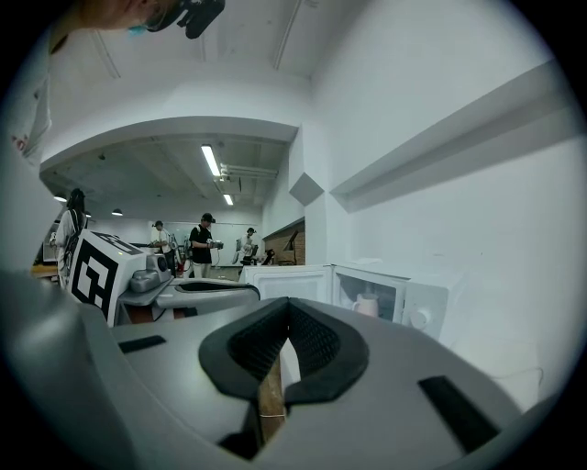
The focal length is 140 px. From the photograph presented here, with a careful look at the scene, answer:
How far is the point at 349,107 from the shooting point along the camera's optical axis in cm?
68.1

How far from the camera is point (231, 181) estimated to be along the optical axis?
3613mm

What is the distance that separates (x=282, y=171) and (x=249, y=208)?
9.569ft

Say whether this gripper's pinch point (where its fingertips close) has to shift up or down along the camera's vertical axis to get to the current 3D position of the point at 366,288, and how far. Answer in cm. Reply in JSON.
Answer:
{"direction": "down", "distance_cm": 24.2}

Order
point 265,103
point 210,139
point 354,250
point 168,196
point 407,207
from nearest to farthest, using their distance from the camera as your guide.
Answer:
point 407,207 → point 354,250 → point 265,103 → point 210,139 → point 168,196

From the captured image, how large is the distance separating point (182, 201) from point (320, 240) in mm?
5656

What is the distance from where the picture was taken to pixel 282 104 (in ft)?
3.52

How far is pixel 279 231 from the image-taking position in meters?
3.09

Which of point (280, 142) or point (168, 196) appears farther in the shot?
point (168, 196)

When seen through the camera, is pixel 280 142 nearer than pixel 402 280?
No

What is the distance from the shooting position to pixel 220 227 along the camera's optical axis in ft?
15.88

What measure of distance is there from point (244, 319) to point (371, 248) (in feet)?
2.86

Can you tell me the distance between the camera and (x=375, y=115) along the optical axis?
1.675 ft

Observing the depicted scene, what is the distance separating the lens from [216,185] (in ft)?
12.55

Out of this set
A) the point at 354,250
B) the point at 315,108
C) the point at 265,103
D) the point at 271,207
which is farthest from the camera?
the point at 271,207

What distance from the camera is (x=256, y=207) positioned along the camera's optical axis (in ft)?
17.19

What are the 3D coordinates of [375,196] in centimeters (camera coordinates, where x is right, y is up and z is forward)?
(50.2, 19.9, 75.3)

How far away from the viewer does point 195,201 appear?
4.58 m

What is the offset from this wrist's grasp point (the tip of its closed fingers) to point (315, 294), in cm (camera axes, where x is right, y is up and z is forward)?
(10.7, -22.0, 44.5)

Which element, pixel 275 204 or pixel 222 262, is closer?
pixel 275 204

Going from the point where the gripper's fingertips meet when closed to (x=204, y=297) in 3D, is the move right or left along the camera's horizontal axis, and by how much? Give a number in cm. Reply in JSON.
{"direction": "left", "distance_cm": 7.3}

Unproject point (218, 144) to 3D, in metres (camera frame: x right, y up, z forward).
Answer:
(-1.460, 1.691, 2.307)

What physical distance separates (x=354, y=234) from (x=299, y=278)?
593 millimetres

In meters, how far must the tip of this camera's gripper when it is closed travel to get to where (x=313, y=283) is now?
0.48

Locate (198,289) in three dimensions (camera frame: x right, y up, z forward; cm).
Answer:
(-11.1, -7.1, 13.9)

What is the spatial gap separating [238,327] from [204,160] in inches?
166.76

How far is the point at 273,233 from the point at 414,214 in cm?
317.9
